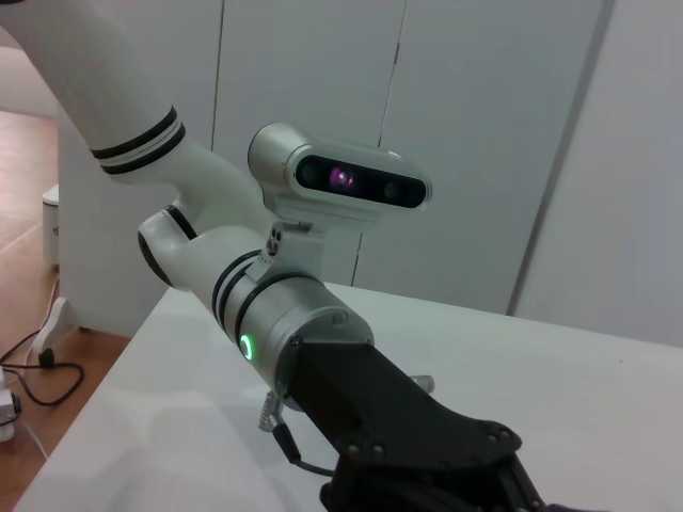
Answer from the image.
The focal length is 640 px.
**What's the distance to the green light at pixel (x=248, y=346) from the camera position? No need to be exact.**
341 mm.

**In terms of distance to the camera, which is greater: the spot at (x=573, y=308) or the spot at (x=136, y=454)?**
The spot at (x=573, y=308).

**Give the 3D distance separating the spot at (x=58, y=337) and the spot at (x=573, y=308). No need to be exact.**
1290 mm.

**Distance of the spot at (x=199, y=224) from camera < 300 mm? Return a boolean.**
False

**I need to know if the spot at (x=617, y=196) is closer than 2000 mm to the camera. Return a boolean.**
True

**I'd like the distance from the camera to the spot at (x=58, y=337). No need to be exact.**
1710 mm.

